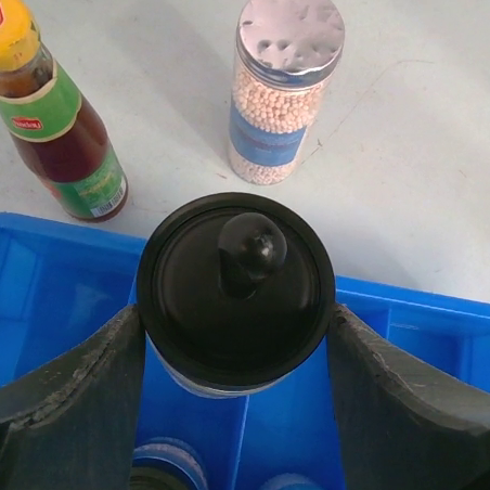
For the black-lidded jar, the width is 6 centimeters.
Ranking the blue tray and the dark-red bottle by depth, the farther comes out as the blue tray.
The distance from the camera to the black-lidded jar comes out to 12 centimeters.
